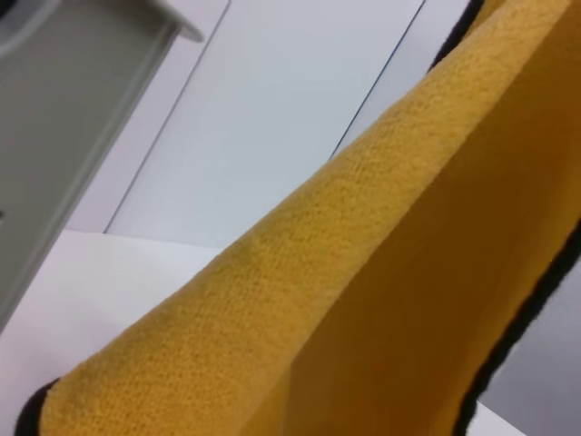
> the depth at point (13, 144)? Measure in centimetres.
about 14.3 centimetres
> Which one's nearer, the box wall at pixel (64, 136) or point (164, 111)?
the box wall at pixel (64, 136)
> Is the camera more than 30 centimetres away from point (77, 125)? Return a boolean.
false
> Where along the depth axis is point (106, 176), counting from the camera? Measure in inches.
about 21.6 inches
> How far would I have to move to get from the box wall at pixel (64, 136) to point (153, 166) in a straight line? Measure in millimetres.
about 439 millimetres
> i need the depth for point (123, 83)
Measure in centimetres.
about 16.4 centimetres
